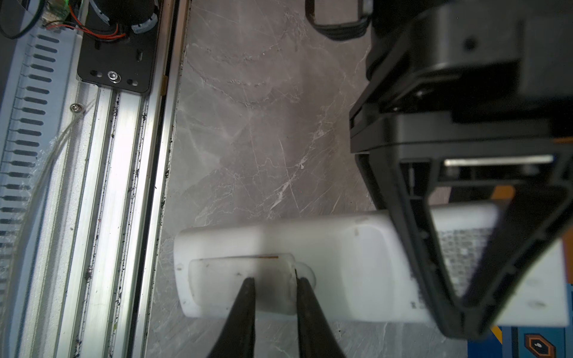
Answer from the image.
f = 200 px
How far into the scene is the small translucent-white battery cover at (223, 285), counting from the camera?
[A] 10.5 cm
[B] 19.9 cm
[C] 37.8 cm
A
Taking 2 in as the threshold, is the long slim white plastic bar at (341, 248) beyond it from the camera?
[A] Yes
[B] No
A
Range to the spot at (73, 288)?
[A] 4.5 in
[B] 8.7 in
B
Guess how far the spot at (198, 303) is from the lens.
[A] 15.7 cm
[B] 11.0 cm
B
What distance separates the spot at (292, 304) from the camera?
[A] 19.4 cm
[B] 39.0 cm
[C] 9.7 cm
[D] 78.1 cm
C
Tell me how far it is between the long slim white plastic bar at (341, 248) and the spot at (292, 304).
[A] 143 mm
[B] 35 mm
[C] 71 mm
B
